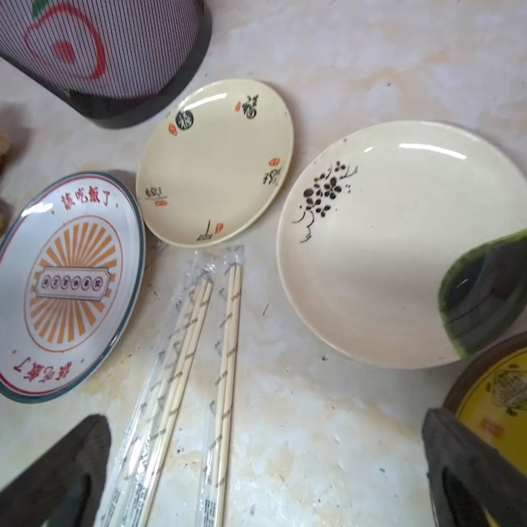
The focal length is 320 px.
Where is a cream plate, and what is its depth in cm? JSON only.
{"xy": [216, 160], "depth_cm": 29.8}
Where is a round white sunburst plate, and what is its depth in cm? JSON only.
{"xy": [63, 283], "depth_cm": 31.4}
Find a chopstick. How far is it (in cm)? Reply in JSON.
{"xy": [235, 280], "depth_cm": 25.3}
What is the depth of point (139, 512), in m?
0.225
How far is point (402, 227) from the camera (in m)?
0.219
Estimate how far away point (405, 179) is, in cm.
22.6
